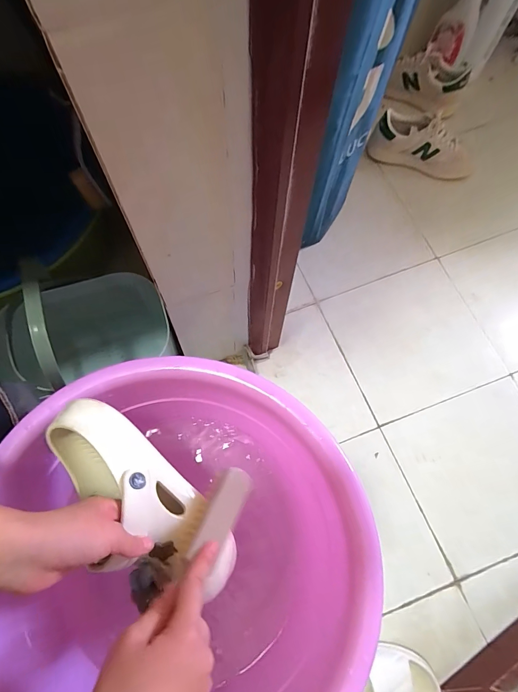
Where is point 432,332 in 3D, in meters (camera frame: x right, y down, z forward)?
(0.369, -0.018, 0.781)

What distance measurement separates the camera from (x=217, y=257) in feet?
1.41

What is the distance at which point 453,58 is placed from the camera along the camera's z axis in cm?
105.7

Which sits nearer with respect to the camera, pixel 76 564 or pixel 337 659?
pixel 76 564

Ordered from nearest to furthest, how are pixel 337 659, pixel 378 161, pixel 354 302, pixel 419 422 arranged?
pixel 337 659
pixel 419 422
pixel 354 302
pixel 378 161

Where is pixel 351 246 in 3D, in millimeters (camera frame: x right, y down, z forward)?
(209, -218, 862)

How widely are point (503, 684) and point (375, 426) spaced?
427 millimetres

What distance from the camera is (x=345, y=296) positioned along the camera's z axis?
2.644 ft

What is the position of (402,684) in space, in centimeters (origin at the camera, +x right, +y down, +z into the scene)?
(22.2, 52.4, 47.6)

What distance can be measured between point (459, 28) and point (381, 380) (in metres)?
0.91

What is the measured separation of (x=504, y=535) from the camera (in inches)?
23.88

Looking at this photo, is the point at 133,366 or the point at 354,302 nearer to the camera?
the point at 133,366

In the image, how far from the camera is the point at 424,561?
1.942ft

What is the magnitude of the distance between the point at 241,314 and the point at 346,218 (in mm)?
445

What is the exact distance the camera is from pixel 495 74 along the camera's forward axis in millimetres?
1128

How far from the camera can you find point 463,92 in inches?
41.69

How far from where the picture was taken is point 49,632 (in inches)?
12.95

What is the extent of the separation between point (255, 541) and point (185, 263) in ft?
1.22

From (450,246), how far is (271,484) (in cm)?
72.2

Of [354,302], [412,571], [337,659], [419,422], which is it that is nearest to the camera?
[337,659]

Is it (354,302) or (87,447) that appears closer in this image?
(87,447)

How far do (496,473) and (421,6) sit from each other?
1054 millimetres

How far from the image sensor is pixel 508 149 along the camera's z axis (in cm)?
102.0
